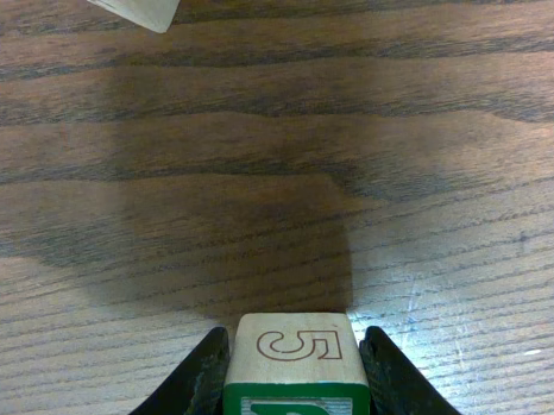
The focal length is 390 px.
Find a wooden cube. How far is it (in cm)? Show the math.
Position in the image: (295, 387)
Endpoints: (228, 370), (363, 370)
Apparent span = 363 - 228 = 135 px
Physical span: about 2.7 cm
Distance = focal length * physical span / apparent span = 390 * 2.7 / 135 = 7.8 cm
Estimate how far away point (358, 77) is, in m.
0.094
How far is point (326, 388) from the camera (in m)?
0.072
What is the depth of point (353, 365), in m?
0.078
